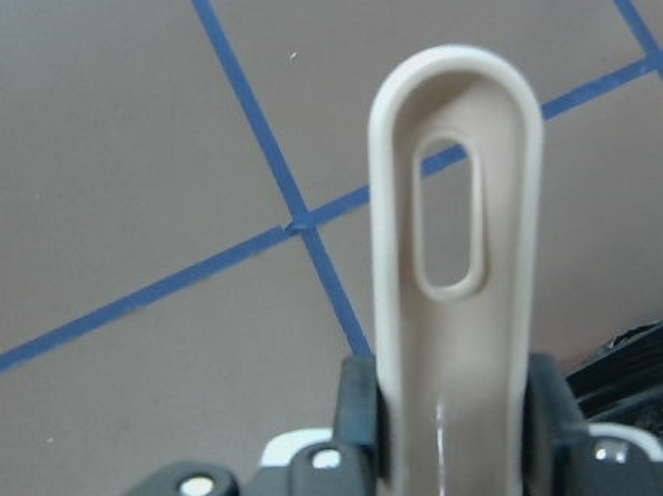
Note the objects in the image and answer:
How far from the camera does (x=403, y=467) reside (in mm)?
151

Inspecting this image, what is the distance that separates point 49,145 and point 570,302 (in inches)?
12.47

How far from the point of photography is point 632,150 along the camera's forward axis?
41.2 cm

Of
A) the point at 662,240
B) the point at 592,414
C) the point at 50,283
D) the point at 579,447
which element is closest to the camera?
the point at 579,447

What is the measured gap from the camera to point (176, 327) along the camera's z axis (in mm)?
416

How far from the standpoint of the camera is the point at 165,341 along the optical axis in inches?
16.35

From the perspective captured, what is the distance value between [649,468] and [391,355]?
0.053 m

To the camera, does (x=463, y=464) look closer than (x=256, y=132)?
Yes

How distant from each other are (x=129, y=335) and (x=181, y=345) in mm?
29

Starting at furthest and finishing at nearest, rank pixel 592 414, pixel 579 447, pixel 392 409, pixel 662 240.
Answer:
1. pixel 662 240
2. pixel 592 414
3. pixel 392 409
4. pixel 579 447

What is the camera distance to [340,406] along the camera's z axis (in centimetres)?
13.3

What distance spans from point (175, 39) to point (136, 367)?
7.75 inches

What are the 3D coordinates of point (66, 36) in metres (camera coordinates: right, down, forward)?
(-0.162, -0.130, 0.457)

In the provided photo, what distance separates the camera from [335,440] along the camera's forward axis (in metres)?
0.118

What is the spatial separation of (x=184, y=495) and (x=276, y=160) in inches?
13.27

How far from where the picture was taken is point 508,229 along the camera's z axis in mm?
136

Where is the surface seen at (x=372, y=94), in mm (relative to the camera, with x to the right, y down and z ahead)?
(25, -93, 433)

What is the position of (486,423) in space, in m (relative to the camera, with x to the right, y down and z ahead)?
(0.033, 0.037, 0.153)

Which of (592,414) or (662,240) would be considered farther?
(662,240)

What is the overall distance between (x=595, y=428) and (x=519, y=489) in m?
0.042

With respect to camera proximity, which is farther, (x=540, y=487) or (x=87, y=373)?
(x=87, y=373)

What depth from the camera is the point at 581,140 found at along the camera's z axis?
1.364 ft

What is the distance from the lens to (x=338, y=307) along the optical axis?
41.0 cm
